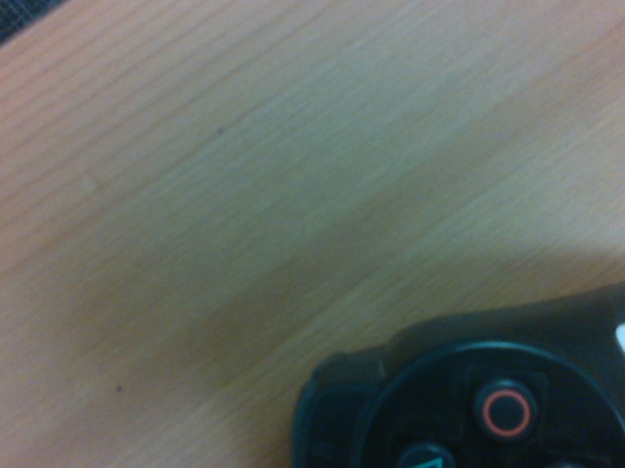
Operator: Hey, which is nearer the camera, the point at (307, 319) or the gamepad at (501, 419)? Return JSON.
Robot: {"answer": "gamepad at (501, 419)"}
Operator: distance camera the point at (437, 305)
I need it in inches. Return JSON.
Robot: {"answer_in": 6.4}
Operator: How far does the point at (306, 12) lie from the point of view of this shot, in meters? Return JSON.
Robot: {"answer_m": 0.156}
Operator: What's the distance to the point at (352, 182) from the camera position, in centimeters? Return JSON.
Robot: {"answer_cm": 15.9}
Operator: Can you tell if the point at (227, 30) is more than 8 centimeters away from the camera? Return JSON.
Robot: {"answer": true}
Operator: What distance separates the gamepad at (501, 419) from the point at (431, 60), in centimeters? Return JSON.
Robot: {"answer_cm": 8.2}
